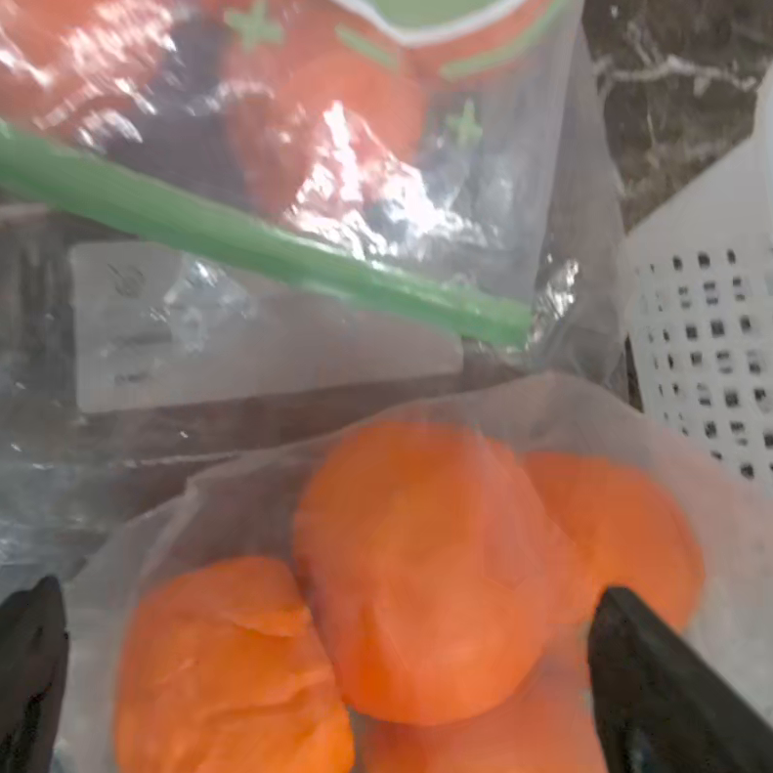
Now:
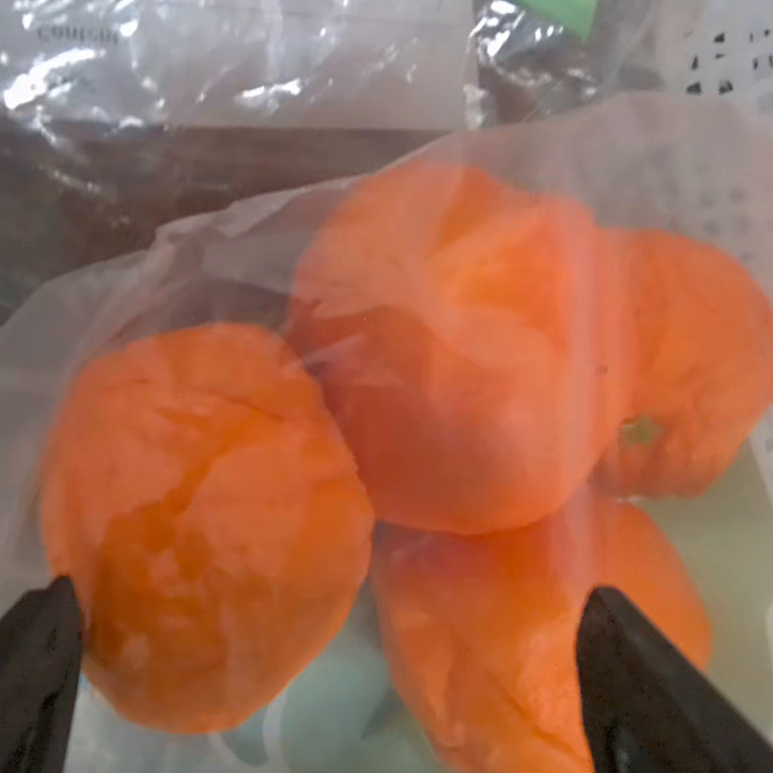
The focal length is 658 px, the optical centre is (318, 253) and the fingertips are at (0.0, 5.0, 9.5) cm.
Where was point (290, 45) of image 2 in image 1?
[306, 329]
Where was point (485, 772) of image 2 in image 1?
out of view
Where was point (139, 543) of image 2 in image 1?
[179, 747]
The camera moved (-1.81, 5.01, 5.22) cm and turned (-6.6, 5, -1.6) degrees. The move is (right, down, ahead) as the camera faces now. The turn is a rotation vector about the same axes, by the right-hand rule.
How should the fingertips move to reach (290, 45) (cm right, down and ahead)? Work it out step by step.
Match in image 1: (306, 329)
Lens distortion: small, but non-square pixels can throw off triangulation
Depth ≈ 18.1 cm
Right of the camera ≈ -0.8 cm
Down from the camera ≈ -5.4 cm
Offset = (right, down, depth) - fingertips = (-0.8, -5.4, 18.1) - (0.0, 5.0, 9.5) = (-0.8, -10.4, 8.6) cm
Would the fingertips close on that exact spot? no
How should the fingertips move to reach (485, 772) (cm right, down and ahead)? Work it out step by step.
Match in image 1: out of view, so can't triangulate
Depth ≈ 13.3 cm
Right of the camera ≈ 3.4 cm
Down from the camera ≈ 9.8 cm
Offset = (right, down, depth) - fingertips = (3.4, 9.8, 13.3) - (0.0, 5.0, 9.5) = (3.4, 4.8, 3.8) cm
Would the fingertips close on that exact spot? no
